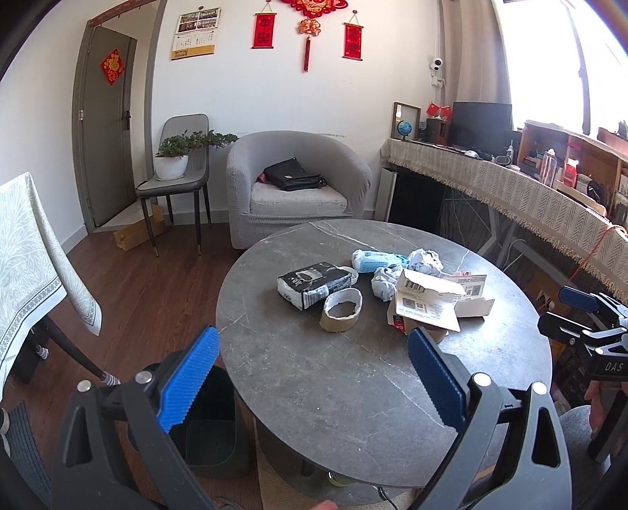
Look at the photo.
Judging by depth only, is the long draped counter near [509, 192] nearer to the viewer than the black bin near [210, 428]? Return a boolean.
False
The blue-white packet near [376, 259] and the round grey table near [337, 376]: which is further from the camera? Reply in plain English.
The blue-white packet lies farther out.
How far is the blue-white packet near [376, 259] from the long draped counter near [509, 192], in cm? Reply in plain English.
Around 83.7 centimeters, point to point.
How much distance separates the camera from the black carton near [314, 283], in cm? Reply in plain English.
That's 26.0 centimeters.
Let me know whether the potted plant near [175, 161] is farther from the camera than 200 centimeters. Return a boolean.
False
What distance is pixel [348, 377] from the camera at, in cm? Reply in plain English.
That's 19.1 centimeters.
